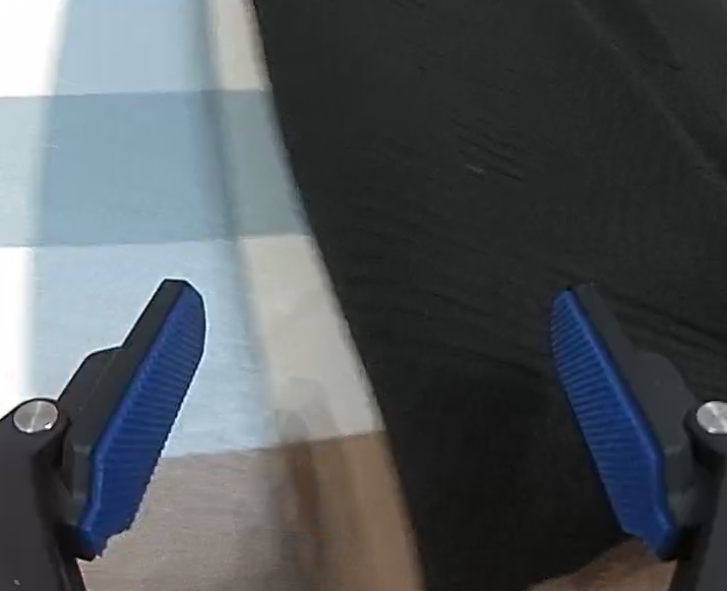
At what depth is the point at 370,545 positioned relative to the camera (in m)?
0.167

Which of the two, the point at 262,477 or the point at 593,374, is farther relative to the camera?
the point at 262,477

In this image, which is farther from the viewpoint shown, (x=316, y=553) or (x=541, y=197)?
(x=541, y=197)

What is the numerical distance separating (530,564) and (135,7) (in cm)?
26.6

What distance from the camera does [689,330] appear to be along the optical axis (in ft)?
0.660

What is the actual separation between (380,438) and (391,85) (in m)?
0.124

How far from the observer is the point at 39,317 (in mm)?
175

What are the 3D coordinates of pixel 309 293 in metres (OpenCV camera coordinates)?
(-0.017, 0.000, 0.202)

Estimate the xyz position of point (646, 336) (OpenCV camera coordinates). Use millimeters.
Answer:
(93, 18, 197)

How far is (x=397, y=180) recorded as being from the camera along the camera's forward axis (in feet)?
0.675

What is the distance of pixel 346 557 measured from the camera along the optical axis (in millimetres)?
164

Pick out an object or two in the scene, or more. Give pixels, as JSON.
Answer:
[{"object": "black knit garment", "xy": [528, 101]}]

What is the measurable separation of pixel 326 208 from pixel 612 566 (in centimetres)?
15.0

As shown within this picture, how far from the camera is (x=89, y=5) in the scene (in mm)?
242

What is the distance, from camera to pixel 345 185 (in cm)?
20.6

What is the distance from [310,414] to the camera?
18.3 cm

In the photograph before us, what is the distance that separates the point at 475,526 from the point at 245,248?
11.2 centimetres

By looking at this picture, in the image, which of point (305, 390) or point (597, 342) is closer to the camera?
point (597, 342)
